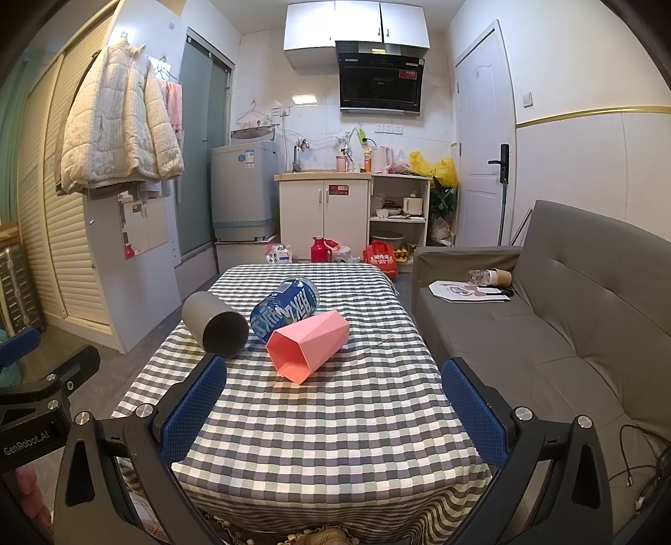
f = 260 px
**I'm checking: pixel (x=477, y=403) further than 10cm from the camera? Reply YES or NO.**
NO

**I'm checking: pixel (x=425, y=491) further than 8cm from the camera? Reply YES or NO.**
YES

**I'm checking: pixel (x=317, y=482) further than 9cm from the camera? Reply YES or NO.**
YES

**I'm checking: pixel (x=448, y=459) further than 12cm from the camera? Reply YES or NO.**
YES

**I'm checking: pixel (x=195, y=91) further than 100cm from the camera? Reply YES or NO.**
YES

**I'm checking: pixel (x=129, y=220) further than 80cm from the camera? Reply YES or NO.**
YES

